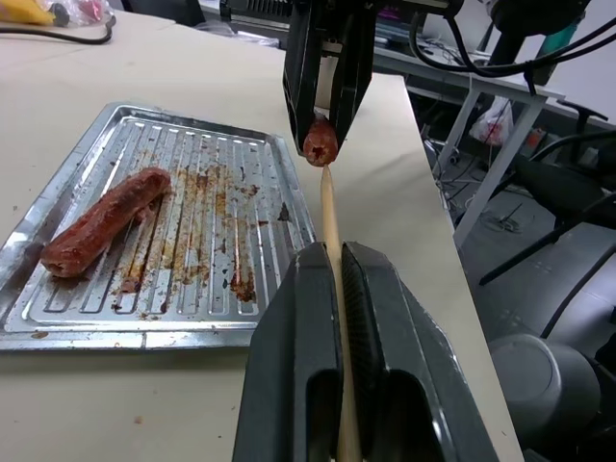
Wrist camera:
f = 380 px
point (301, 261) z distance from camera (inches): 3.2
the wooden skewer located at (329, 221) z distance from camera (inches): 4.9
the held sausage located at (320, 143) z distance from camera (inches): 6.3
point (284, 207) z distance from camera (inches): 9.8
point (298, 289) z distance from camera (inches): 2.8
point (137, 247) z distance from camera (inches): 7.5
